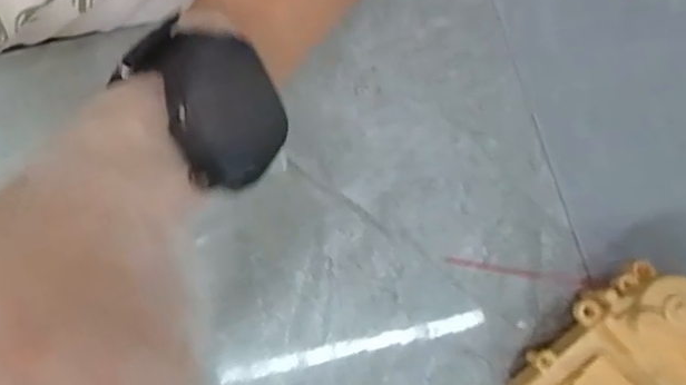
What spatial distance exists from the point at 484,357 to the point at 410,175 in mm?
92

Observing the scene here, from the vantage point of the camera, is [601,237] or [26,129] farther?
[601,237]

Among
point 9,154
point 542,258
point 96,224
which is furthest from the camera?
point 542,258

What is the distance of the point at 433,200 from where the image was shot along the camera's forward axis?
1.067 feet

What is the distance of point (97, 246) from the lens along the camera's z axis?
0.575 feet

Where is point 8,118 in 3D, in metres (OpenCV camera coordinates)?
(-0.170, -0.038, 0.296)

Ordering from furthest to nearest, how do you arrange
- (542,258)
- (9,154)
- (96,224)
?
(542,258)
(9,154)
(96,224)

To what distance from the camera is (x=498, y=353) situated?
31.6 cm

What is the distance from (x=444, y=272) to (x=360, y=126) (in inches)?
3.22

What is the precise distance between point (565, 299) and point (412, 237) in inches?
2.98

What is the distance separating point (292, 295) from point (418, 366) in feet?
0.22

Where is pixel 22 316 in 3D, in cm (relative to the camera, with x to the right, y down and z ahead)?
(-8.5, 3.4, 15.7)

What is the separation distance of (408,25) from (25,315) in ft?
0.82

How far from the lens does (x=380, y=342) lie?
0.31m

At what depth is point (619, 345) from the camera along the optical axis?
296mm

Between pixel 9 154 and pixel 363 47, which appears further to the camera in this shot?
pixel 363 47

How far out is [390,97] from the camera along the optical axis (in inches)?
12.99

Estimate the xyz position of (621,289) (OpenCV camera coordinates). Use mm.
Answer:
(117, 42, 306)

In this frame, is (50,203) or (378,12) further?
(378,12)

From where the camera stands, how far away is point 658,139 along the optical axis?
345mm

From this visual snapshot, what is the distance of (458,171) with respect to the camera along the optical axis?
32.9cm

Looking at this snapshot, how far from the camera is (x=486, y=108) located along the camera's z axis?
1.106ft

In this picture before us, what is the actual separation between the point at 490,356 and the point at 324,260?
0.286 feet
